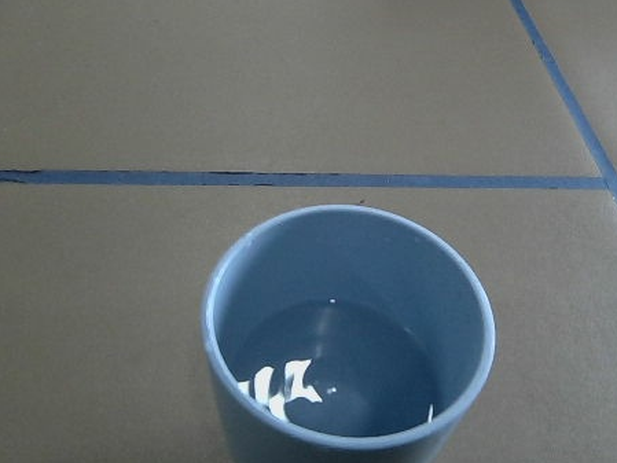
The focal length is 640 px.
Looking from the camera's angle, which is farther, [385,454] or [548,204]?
[548,204]

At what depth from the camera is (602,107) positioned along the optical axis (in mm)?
427

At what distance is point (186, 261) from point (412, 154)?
0.497 feet

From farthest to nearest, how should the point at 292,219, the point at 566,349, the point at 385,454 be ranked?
the point at 566,349 > the point at 292,219 > the point at 385,454

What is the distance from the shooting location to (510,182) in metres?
0.369

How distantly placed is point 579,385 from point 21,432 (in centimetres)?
23.4

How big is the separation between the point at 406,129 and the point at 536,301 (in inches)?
5.47

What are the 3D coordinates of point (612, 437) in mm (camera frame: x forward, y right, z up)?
(266, 130, -88)

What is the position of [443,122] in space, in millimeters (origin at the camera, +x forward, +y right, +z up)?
(401, 86, 70)

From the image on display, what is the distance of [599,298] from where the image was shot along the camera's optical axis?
0.316 metres

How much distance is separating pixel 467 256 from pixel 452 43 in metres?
0.207

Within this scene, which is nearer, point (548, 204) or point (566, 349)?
point (566, 349)

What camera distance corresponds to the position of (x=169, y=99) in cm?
39.4

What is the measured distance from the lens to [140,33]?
1.436 ft

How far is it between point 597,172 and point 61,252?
30.7 centimetres

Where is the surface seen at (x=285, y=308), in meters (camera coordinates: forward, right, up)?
(0.223, -0.008, -0.027)

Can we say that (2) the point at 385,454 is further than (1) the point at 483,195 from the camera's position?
No

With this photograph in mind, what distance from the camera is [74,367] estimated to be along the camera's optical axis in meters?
0.271

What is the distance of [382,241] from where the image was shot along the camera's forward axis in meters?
0.202

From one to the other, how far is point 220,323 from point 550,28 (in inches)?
16.60

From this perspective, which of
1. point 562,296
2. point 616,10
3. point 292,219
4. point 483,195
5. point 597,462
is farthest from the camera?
point 616,10

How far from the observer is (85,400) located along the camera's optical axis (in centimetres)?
26.2

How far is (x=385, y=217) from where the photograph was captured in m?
0.196
